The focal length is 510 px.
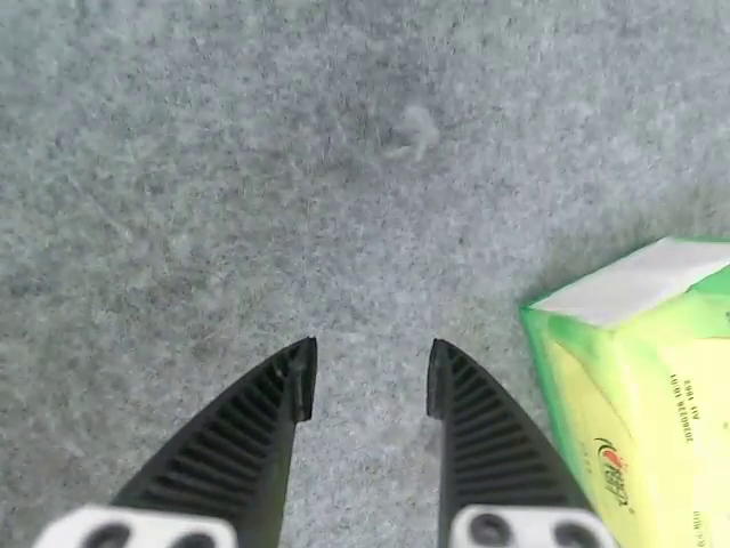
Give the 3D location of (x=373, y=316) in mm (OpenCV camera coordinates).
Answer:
(-1, 18, 222)

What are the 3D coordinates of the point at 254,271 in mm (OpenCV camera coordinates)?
(-48, -2, 205)

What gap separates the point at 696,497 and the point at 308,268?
0.175 metres

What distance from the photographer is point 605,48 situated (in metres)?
0.247

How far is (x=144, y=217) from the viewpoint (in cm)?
19.1

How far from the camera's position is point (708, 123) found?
0.270 metres

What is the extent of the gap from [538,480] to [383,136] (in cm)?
16.2

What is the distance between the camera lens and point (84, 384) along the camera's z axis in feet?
0.620

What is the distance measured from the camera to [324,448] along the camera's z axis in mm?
220

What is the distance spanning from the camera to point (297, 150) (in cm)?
20.7

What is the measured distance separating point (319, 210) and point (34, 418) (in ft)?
0.423

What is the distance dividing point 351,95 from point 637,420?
0.550ft

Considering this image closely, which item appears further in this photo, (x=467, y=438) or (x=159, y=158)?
(x=159, y=158)

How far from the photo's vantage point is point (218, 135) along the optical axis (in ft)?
0.647

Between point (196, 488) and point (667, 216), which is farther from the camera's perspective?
point (667, 216)

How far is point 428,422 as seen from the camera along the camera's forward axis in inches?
9.18

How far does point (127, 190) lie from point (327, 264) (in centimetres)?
8.0

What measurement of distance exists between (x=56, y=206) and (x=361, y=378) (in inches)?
5.24

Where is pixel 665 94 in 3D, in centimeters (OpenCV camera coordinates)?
(14.6, -9.1, 26.0)

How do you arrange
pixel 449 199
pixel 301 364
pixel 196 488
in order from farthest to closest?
pixel 449 199, pixel 301 364, pixel 196 488

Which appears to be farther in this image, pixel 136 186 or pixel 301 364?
pixel 136 186

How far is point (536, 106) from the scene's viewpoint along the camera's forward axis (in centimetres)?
23.8

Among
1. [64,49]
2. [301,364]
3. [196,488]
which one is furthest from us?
[64,49]
